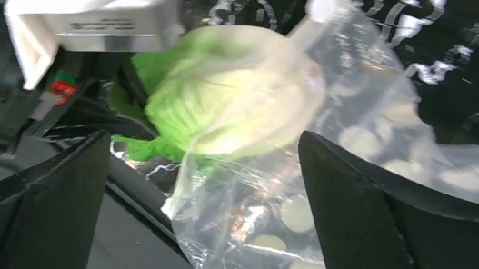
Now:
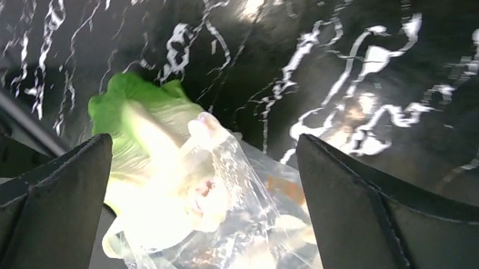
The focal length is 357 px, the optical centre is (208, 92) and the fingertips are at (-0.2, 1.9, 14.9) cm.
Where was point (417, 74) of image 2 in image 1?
[441, 37]
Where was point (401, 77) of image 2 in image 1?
[428, 41]
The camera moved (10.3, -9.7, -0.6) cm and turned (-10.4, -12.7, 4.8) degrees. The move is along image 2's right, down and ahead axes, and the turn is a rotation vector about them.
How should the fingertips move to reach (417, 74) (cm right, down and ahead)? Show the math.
In image 1: (441, 37)
Lens distortion: small
With the camera's turn undone = (441, 37) rotated by (10.4, 12.7, -4.8) degrees = (585, -81)
Shift in x = 585 − 417 = 168 px
Pixels from centre = 585 − 208 = 377 px
Depth = (focal length × move right − pixels from centre × move ahead) ÷ shift = (357 × 10.3 − 377 × (-0.6)) ÷ 168 = (3677.1 − (-226.2)) ÷ 168 = 3903.3 ÷ 168 = 23.2 cm
Right of the camera ≈ 13.7 cm
Down from the camera ≈ -1.2 cm
From the fingertips = (right, down, depth) − fingertips = (13.7, -1.2, 23.2) − (-0.2, 1.9, 14.9) = (13.9, -3.1, 8.3) cm
Between the fingers? no
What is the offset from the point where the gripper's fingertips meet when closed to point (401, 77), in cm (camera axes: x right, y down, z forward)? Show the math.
In image 1: (428, 41)
Lens distortion: small
With the camera's turn undone = (428, 41) rotated by (10.4, 12.7, -4.8) degrees = (565, -72)
Shift in x = 565 − 401 = 164 px
Pixels from centre = 565 − 208 = 357 px
Depth = (focal length × move right − pixels from centre × move ahead) ÷ shift = (357 × 10.3 − 357 × (-0.6)) ÷ 164 = (3677.1 − (-214.2)) ÷ 164 = 3891.3 ÷ 164 = 23.7 cm
Right of the camera = (x − centre x) × depth ÷ focal length = (401 − 208) × 23.7 ÷ 357 = 12.8 cm
Down from the camera = (y − centre y) × depth ÷ focal length = (77 − 92) × 23.7 ÷ 357 = -1.0 cm
From the fingertips = (right, down, depth) − fingertips = (12.8, -1.0, 23.7) − (-0.2, 1.9, 14.9) = (13.0, -2.9, 8.8) cm
Between the fingers? no
